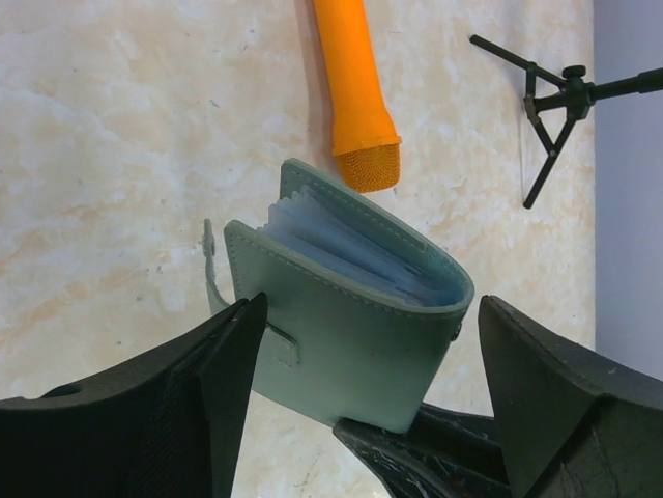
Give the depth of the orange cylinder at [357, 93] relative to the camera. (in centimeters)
30.0 centimeters

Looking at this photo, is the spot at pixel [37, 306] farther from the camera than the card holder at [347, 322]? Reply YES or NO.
YES

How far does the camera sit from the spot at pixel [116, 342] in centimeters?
25.7 centimeters

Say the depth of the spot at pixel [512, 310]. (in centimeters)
12.3 centimeters

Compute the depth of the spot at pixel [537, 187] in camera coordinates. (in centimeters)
46.8 centimeters

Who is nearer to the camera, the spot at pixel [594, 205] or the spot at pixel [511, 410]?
the spot at pixel [511, 410]

